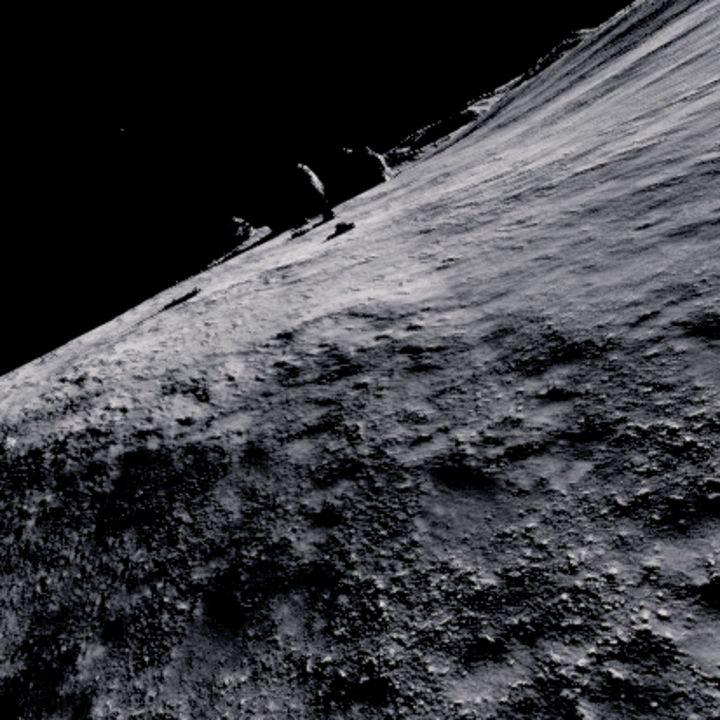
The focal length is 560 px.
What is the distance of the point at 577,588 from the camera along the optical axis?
17.7ft

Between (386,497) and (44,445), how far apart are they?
1566 centimetres

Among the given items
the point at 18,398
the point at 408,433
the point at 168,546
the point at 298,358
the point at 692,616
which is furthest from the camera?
the point at 18,398

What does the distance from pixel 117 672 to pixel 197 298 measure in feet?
101

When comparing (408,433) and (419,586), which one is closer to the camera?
(419,586)

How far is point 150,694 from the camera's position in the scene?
785 centimetres

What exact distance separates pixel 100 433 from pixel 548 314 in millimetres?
14462

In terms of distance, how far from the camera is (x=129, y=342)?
29.3 meters

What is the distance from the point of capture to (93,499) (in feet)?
47.8

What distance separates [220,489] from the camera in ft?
38.9

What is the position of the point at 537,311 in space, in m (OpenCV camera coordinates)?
(3.61, -0.99, 11.08)

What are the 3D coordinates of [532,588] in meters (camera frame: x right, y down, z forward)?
(1.82, 2.40, 5.71)

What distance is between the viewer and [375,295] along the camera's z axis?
17.9m

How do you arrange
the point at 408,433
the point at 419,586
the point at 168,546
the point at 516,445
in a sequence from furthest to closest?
the point at 168,546 > the point at 408,433 > the point at 516,445 > the point at 419,586

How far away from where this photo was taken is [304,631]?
23.6 ft

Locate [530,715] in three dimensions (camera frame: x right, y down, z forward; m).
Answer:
(1.47, 3.05, 4.64)

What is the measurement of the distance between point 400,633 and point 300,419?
273 inches

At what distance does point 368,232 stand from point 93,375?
1618cm

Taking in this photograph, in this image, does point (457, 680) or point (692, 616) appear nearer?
point (692, 616)

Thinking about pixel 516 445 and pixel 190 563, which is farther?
pixel 190 563

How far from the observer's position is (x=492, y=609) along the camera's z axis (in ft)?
19.0

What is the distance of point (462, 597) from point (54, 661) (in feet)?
25.1

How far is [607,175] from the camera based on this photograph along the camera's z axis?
16649mm
